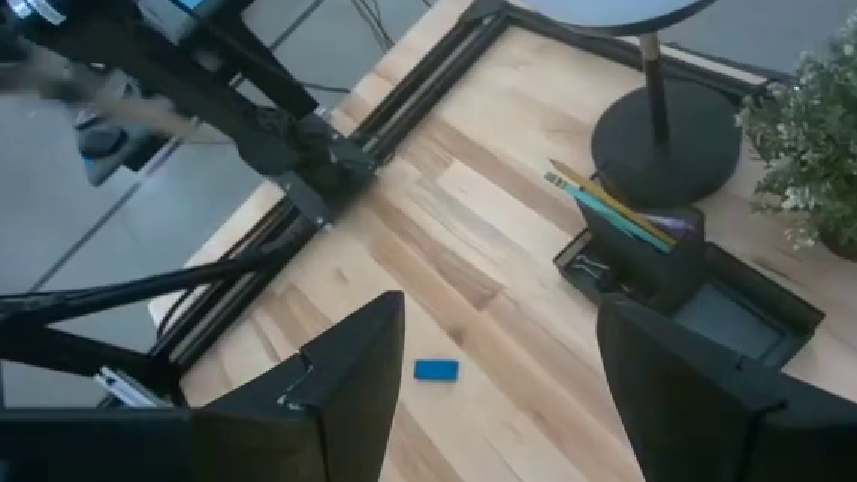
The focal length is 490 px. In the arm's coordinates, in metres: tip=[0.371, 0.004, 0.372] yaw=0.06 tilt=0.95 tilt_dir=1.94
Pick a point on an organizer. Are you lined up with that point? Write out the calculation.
Organizer: pixel (694, 292)
Where the gripper would land if it went straight down: (646, 455)
Offset right in the image ≈ 0.070 m
Offset up in the image ≈ 0.138 m
Image right, in the arm's axes = (cos(yaw), sin(yaw)) = (cos(0.06), sin(0.06)) = (0.998, 0.060)
Image up, in the arm's axes = (-sin(yaw), cos(yaw)) = (-0.060, 0.998)
Move = offset right * image right + offset up * image up = 0.070 * (0.998, 0.060) + 0.138 * (-0.060, 0.998) = (0.062, 0.142) m
New position = tip + move = (0.371, 0.004) + (0.062, 0.142) = (0.433, 0.146) m
Distance to move = sqrt(0.062^2 + 0.142^2) = 0.155 m
Lined up (within 0.02 m)? 0.155 >= 0.02, so no
